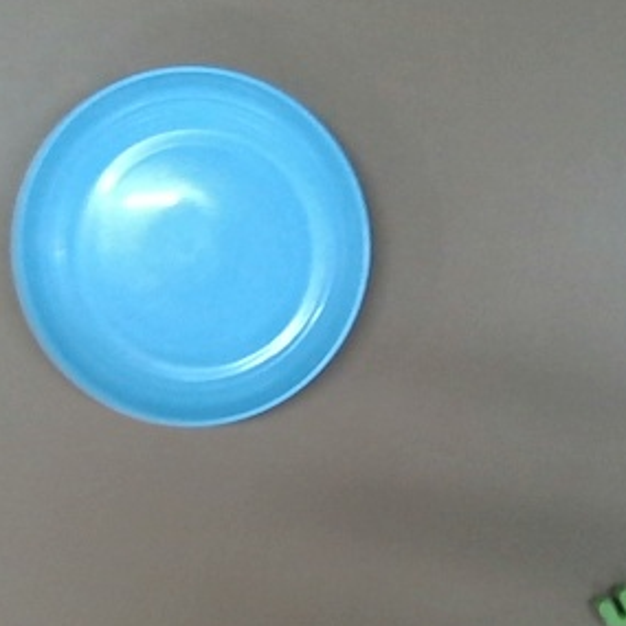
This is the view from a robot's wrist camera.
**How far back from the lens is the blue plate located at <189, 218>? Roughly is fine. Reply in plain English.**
The blue plate located at <189, 218> lies at roughly 49 centimetres from the camera.

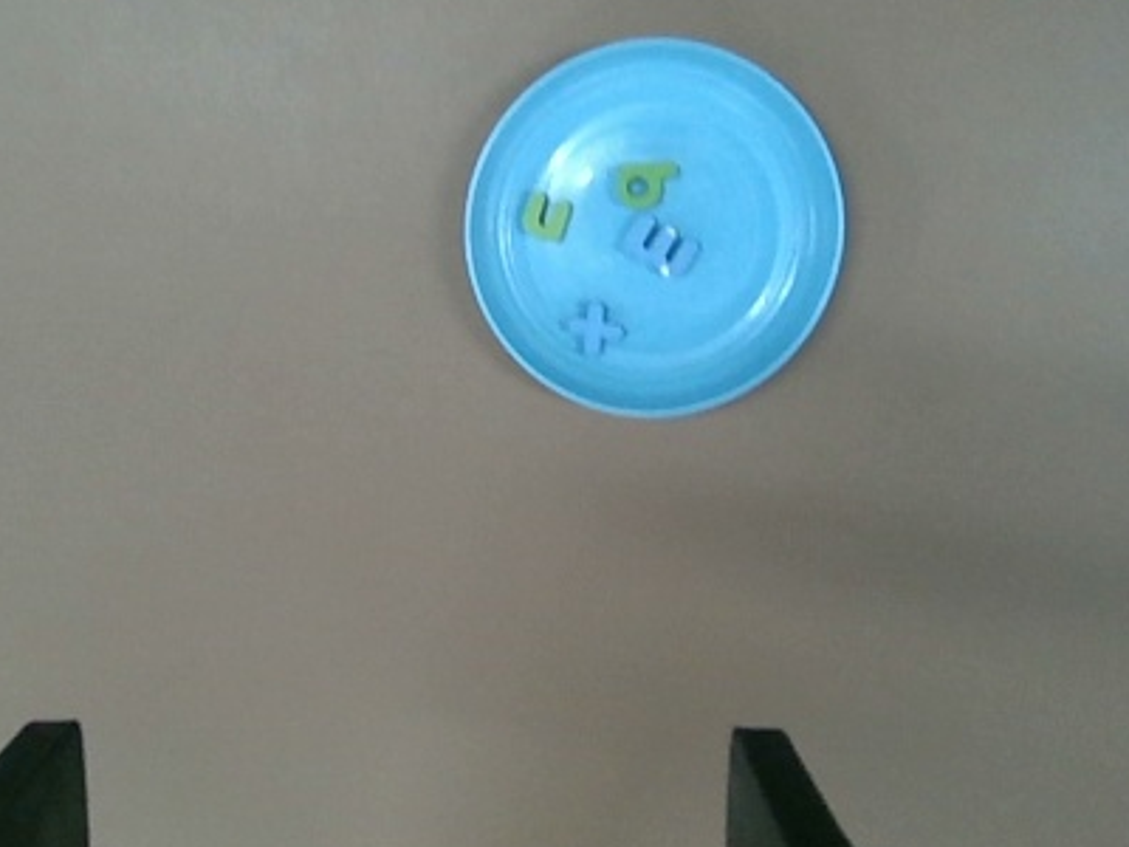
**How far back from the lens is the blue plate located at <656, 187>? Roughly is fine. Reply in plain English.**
The blue plate located at <656, 187> lies at roughly 60 centimetres from the camera.

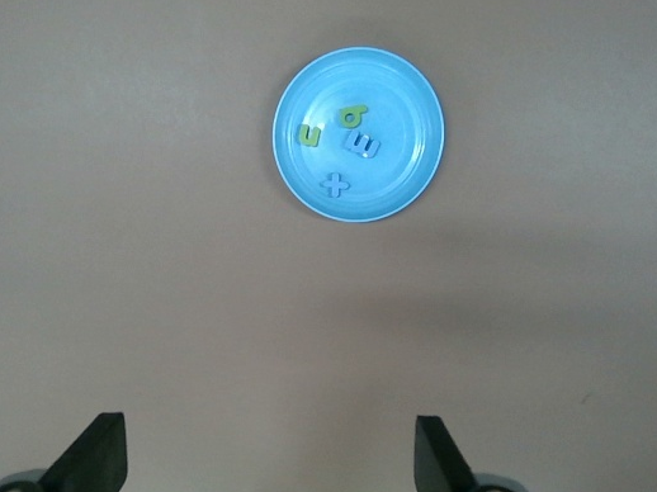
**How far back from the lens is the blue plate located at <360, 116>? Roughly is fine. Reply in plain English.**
The blue plate located at <360, 116> lies at roughly 59 centimetres from the camera.

